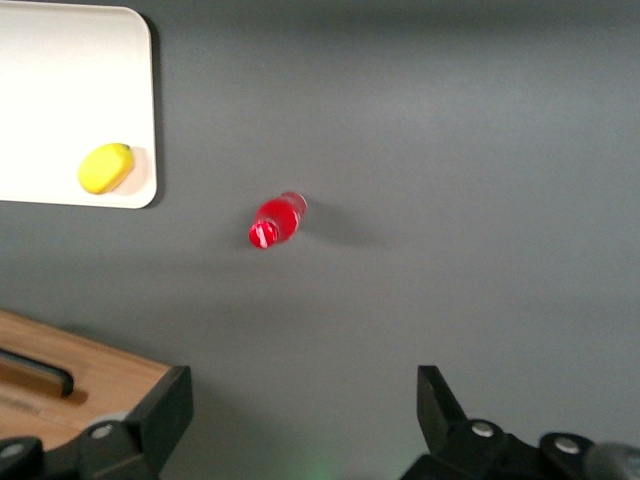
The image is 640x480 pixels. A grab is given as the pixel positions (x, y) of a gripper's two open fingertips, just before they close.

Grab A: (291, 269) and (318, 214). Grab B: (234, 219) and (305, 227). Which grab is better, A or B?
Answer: B

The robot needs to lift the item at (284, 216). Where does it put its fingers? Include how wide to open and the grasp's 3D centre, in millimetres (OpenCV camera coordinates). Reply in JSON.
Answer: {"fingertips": [[239, 219], [300, 232]], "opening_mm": 66, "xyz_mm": [-58, -16, 412]}

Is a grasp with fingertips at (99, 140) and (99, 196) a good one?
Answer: Yes

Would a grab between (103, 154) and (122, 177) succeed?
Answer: No

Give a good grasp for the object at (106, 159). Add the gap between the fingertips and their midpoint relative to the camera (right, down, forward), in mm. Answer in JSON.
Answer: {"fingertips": [[85, 151], [133, 188]], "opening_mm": 82, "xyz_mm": [-302, -99, 538]}

